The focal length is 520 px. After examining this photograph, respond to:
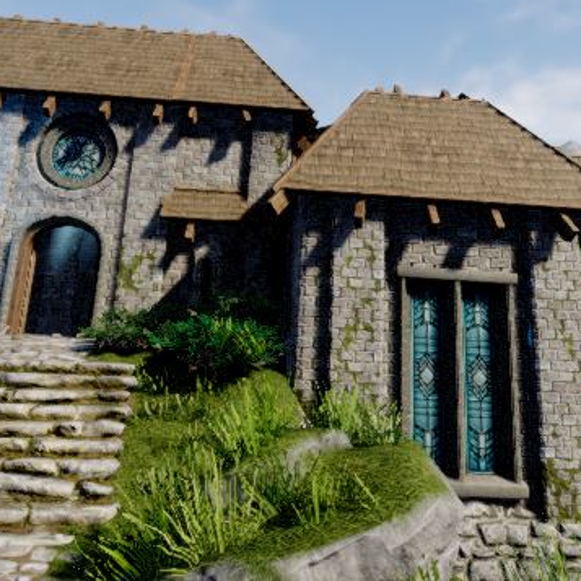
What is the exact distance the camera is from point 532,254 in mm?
9975

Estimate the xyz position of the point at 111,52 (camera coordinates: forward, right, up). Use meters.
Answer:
(13.79, -4.99, 6.67)

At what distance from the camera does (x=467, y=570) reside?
29.8 ft

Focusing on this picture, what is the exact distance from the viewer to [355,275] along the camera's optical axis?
9.70 metres

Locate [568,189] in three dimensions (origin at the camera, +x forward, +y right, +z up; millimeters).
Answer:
(10197, 5572, 2063)

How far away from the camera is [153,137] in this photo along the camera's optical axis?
12.8 metres

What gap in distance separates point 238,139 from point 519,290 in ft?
24.9

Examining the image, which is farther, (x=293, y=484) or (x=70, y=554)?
(x=70, y=554)

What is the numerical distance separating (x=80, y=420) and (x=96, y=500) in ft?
5.06

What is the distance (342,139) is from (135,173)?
533 centimetres

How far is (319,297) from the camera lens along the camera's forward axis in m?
9.83

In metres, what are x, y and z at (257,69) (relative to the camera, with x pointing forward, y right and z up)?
(13.86, -0.90, 6.23)

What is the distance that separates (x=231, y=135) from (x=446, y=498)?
10.3m

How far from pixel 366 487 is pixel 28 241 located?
10.6 m

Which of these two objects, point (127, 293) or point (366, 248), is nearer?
point (366, 248)

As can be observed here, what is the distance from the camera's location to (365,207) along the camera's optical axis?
382 inches

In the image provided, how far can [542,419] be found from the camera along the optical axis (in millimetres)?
9687

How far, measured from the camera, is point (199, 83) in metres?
13.1

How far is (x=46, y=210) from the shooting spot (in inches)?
493

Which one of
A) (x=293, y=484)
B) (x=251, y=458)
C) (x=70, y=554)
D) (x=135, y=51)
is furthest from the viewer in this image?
(x=135, y=51)

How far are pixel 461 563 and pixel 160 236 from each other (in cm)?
890

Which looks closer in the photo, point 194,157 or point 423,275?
point 423,275

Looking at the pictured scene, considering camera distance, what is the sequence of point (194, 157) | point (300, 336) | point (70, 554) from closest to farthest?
1. point (70, 554)
2. point (300, 336)
3. point (194, 157)
